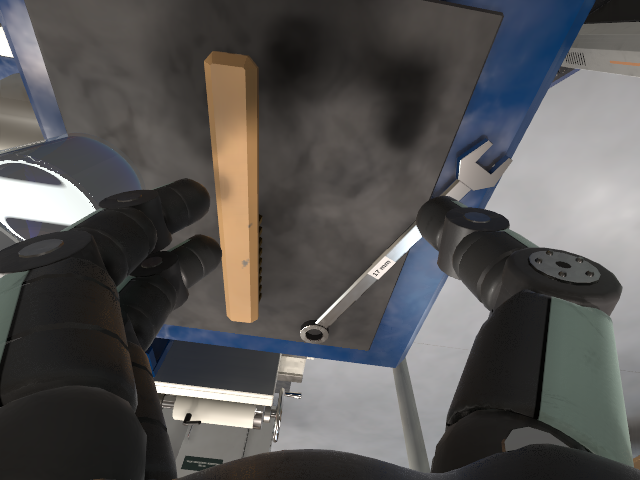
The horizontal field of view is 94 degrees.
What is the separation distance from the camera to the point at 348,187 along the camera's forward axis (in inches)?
8.91

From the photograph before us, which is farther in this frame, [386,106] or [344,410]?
[344,410]

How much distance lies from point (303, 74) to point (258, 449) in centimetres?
300.4

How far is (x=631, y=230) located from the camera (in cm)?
171.1

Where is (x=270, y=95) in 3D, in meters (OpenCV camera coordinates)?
(-0.032, -0.093, 0.193)

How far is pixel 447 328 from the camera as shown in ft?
7.371

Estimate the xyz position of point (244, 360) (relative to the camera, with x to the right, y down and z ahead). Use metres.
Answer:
(-0.197, 0.315, 0.781)

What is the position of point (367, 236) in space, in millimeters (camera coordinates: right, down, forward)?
(40, -3, 251)

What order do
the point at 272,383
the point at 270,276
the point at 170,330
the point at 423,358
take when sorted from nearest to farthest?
1. the point at 270,276
2. the point at 170,330
3. the point at 272,383
4. the point at 423,358

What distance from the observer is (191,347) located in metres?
0.788

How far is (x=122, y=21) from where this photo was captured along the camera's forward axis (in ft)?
0.569

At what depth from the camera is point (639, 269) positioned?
6.115 feet

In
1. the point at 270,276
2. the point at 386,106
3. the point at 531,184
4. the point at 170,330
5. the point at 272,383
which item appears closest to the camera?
the point at 386,106

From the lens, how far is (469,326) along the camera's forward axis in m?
2.224

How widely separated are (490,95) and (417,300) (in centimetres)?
18.5

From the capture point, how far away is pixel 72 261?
0.250 feet

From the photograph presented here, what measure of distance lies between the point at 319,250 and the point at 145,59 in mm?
178

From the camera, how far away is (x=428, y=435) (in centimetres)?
322.9

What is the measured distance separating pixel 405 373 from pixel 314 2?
44.0 centimetres

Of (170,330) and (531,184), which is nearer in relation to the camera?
(170,330)

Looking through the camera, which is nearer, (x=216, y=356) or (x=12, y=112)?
(x=12, y=112)

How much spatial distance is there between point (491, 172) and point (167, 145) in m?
0.232
